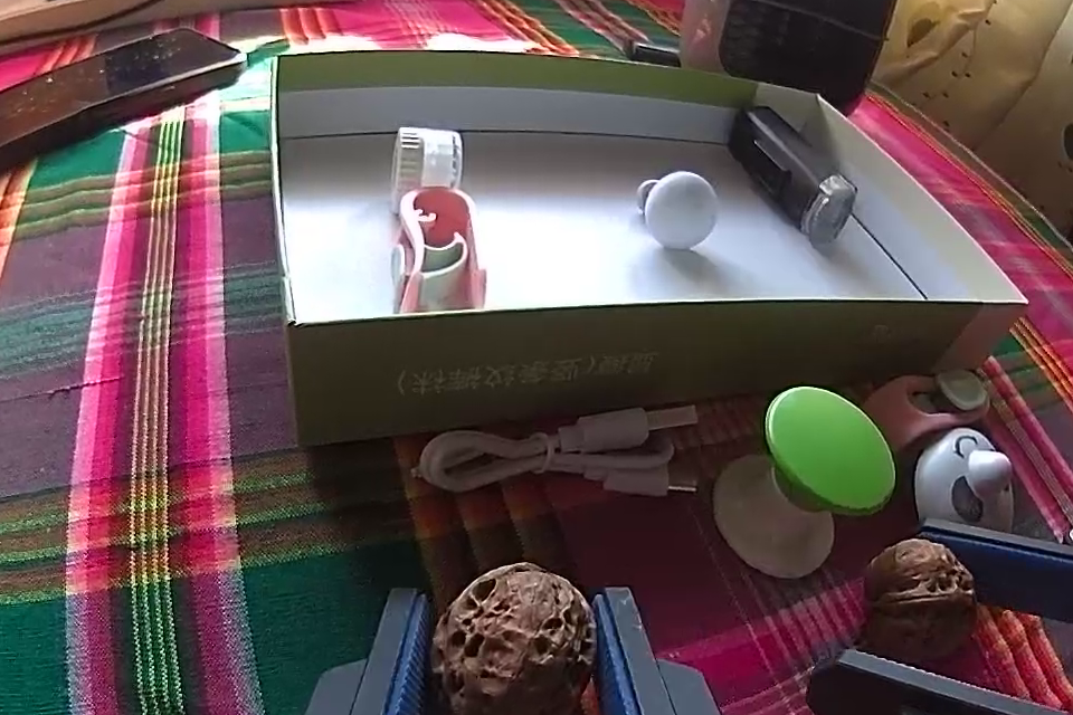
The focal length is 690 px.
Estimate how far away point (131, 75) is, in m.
0.24
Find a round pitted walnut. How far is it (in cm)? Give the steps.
Location: (514, 656)
Edge pixels: (434, 674), (595, 642)
Size in pixels = sqrt((595 - 434)**2 + (674 - 642)**2) = 164 px
Real size ~ 2.6 cm
Depth = focal length * real size / size in pixels = 690 * 2.6 / 164 = 10.9 cm
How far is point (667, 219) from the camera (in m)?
0.21
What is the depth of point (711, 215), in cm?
21.1
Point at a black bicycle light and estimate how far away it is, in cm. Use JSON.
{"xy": [794, 179], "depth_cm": 23.8}
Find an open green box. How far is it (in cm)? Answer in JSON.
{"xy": [620, 369], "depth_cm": 15.3}
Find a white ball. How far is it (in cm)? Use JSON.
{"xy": [682, 209], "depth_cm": 20.6}
